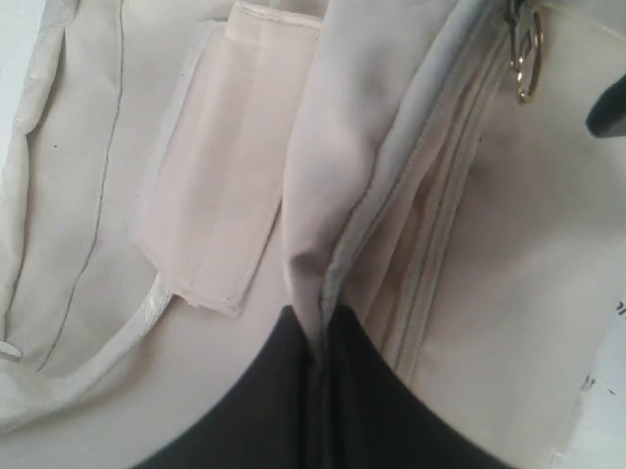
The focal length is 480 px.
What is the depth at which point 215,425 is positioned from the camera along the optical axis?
6.9 cm

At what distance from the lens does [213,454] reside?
0.200ft

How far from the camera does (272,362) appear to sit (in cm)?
8.8

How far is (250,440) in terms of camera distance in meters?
0.065

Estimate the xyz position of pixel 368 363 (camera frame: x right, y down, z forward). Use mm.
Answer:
(10, 28, 88)

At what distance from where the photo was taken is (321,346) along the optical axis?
0.103 metres

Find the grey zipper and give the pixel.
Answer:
(440, 225)

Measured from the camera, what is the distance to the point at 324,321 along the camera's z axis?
106 millimetres

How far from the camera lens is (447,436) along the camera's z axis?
6.7 centimetres

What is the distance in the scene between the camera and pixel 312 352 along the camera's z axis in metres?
0.100

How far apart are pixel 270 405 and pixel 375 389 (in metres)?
0.018

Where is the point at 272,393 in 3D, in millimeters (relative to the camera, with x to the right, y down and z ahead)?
(-6, 29, 78)
